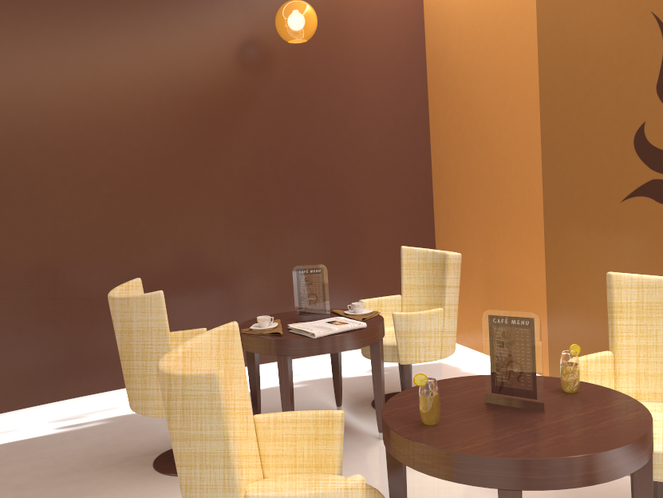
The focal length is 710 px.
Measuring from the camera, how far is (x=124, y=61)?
503 centimetres

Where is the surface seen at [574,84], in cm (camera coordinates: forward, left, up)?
(427, -144, 98)

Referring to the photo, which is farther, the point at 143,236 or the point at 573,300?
the point at 143,236

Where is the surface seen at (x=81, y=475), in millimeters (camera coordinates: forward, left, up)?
(3799, 1361, -1232)

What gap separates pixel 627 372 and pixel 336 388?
6.50ft

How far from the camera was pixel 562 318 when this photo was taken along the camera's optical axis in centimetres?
458

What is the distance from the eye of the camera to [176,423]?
196 centimetres

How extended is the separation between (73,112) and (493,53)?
2970 mm

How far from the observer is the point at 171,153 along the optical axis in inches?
205

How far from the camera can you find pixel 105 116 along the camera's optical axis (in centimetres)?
498

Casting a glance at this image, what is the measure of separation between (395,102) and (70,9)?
8.52 feet

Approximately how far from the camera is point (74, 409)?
502 cm

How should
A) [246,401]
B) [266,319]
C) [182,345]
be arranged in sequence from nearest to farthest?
1. [182,345]
2. [246,401]
3. [266,319]

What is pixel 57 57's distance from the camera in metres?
4.80

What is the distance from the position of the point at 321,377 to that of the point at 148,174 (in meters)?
2.02

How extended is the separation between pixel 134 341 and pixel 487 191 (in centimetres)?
289

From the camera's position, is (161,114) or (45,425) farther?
(161,114)

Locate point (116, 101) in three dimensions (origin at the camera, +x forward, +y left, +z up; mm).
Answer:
(5013, 1538, 1051)

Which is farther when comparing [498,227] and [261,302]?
[261,302]

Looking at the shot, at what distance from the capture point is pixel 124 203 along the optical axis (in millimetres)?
5075

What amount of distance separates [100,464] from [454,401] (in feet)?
7.67

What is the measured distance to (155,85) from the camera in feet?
16.9

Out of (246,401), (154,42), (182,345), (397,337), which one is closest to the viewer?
(182,345)
